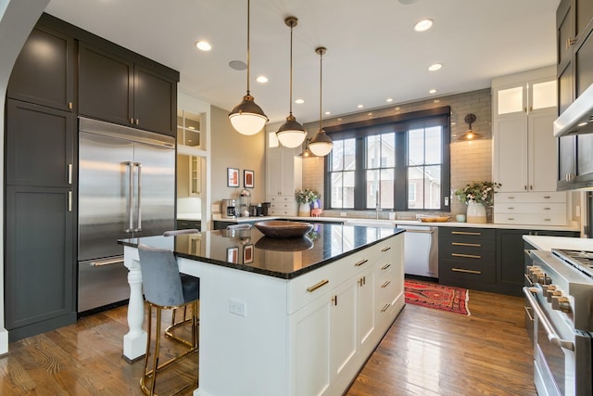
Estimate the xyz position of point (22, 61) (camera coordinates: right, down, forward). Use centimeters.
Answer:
(-248, -123, 253)

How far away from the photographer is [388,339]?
247cm

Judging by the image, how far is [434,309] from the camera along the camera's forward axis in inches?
125

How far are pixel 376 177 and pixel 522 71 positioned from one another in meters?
2.60

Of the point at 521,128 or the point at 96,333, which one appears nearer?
the point at 96,333

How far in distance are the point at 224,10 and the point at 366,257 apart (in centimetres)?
252

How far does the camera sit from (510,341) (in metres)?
2.44

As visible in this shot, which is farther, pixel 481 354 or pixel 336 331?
pixel 481 354

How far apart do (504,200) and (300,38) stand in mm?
3440

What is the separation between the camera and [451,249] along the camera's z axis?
4.01 metres

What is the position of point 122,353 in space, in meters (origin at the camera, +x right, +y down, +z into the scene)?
(-1.38, 1.24, 2.23)

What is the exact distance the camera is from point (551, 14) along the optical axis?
261 cm

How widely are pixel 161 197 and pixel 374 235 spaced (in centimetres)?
275

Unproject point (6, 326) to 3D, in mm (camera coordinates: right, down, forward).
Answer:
(-2521, 1118, 2426)

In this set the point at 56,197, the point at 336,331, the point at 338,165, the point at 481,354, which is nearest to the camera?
the point at 336,331

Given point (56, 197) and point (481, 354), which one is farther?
point (56, 197)

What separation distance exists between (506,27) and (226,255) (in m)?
3.47

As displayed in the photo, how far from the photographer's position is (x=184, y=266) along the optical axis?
66.2 inches

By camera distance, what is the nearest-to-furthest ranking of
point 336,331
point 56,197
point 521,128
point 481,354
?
point 336,331, point 481,354, point 56,197, point 521,128

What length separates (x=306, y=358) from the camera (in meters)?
1.37

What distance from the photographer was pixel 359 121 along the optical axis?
5406 millimetres

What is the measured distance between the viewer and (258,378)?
136 cm

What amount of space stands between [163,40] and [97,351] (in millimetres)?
3100
